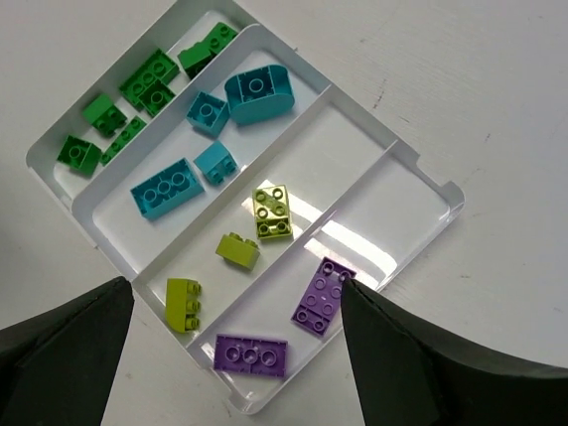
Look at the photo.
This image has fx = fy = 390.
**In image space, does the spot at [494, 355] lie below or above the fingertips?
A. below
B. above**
A

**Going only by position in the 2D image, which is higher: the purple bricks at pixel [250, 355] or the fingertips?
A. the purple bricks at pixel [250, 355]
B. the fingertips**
B

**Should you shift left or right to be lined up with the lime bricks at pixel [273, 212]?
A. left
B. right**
B

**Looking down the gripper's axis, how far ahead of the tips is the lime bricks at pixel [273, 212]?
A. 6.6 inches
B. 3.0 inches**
A

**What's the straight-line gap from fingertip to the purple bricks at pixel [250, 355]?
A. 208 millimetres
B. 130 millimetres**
A

